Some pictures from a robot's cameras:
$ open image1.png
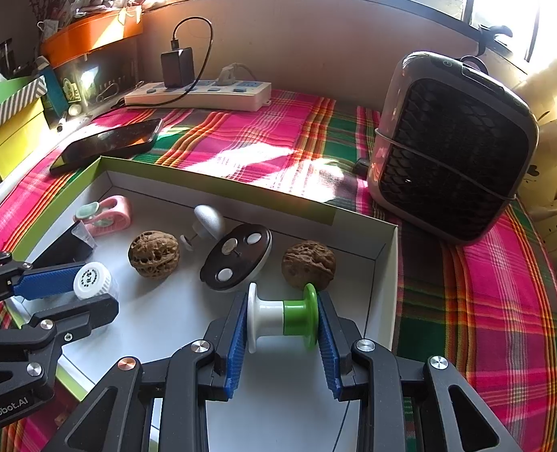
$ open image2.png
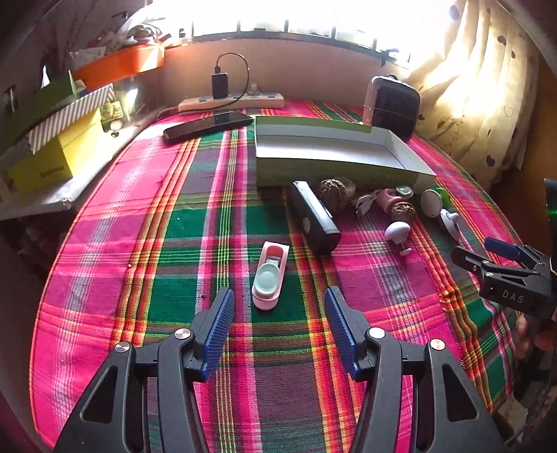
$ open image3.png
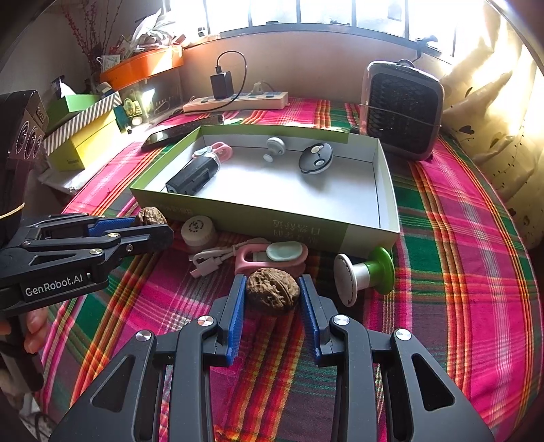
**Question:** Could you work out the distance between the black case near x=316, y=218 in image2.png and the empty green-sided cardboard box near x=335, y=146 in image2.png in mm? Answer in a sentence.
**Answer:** The distance is about 201 mm.

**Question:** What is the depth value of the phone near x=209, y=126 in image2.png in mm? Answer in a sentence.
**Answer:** I'd say 321 mm.

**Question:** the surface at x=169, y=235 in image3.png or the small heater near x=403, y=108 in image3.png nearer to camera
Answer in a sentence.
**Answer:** The surface at x=169, y=235 in image3.png is the nearer one.

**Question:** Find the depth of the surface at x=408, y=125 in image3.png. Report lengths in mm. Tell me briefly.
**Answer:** 205 mm from the camera.

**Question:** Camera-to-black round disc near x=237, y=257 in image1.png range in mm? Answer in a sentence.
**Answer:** It's about 130 mm away.

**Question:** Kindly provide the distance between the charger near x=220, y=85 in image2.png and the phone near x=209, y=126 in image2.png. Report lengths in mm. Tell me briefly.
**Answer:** Around 187 mm.

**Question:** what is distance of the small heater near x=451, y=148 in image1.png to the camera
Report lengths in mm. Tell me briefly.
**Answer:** Maybe 125 mm.

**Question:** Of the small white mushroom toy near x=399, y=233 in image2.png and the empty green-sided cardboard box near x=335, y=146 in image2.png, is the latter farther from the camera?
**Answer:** yep

